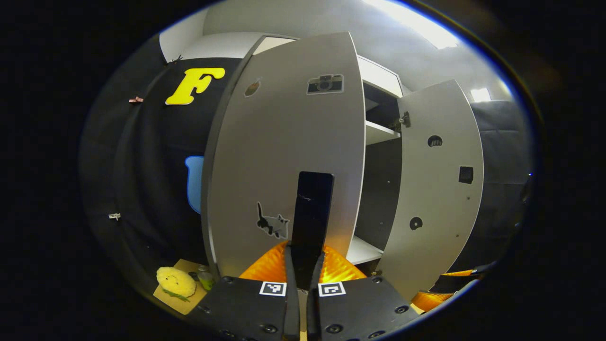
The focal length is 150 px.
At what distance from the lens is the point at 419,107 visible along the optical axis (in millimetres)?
284

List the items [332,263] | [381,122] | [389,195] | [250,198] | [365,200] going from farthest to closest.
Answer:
[365,200], [381,122], [389,195], [250,198], [332,263]

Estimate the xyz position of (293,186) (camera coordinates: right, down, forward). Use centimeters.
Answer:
(-0.9, 1.6, 15.2)

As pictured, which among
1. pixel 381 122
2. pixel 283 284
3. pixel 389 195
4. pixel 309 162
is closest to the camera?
pixel 283 284

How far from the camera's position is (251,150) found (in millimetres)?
178

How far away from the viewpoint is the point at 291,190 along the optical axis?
0.499ft

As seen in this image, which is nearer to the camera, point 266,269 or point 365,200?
point 266,269

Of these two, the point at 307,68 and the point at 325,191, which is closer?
the point at 325,191

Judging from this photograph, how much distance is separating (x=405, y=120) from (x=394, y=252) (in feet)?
1.41

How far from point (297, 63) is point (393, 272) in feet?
1.91

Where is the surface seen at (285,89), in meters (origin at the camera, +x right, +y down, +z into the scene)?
(-0.021, -0.124, 0.169)

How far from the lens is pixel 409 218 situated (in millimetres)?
302

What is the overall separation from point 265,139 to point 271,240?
5.30 inches

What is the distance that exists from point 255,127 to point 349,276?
7.90 inches

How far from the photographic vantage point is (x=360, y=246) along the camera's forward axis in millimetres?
443

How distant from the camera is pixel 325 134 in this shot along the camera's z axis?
0.14 metres

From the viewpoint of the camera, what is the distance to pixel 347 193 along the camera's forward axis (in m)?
0.13

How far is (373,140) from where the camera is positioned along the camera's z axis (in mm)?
472

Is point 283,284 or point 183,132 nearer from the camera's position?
point 283,284

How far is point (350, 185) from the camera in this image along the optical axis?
0.437 ft

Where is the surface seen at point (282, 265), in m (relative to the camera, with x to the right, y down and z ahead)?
(-0.015, 0.078, 0.092)

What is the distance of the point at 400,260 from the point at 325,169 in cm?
39.1

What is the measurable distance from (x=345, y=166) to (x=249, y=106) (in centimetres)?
16.4
